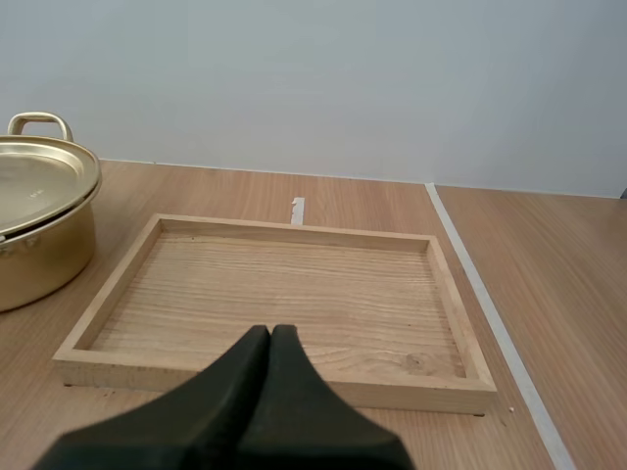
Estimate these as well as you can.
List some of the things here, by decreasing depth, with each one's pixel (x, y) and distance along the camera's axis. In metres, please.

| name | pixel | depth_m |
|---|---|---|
| wooden tray | [382, 318] | 0.284 |
| gold metal pot | [48, 187] | 0.280 |

